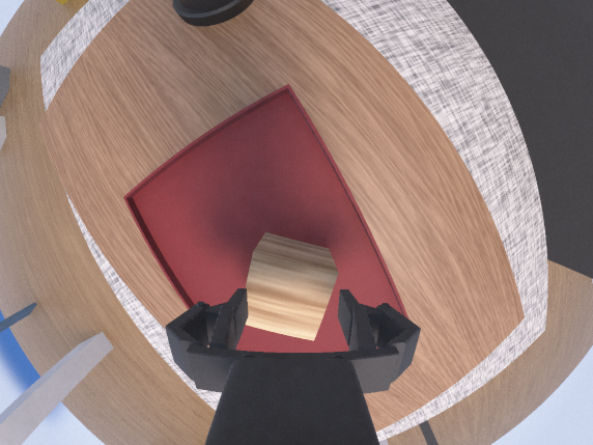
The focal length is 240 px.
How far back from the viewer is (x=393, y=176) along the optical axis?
200mm

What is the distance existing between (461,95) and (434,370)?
1.080 feet

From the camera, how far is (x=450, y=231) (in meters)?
0.21

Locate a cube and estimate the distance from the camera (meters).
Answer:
(289, 286), 0.155 meters

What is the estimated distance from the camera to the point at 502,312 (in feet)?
0.74

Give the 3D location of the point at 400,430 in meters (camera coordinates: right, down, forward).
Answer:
(0.172, 0.345, 0.268)

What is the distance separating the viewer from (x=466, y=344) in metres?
0.23

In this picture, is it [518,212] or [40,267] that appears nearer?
[518,212]

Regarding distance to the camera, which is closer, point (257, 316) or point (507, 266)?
point (257, 316)

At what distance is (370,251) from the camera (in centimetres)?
20.9

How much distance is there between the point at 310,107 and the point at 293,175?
6.2 centimetres

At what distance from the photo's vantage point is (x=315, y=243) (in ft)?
0.68

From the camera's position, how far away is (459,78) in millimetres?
179

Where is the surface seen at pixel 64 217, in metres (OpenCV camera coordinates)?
(-1.553, -0.025, 1.092)

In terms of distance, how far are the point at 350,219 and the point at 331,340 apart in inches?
4.97

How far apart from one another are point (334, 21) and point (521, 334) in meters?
0.50

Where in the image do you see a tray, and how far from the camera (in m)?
(252, 199), 0.202 m

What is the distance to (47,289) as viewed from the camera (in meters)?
1.21
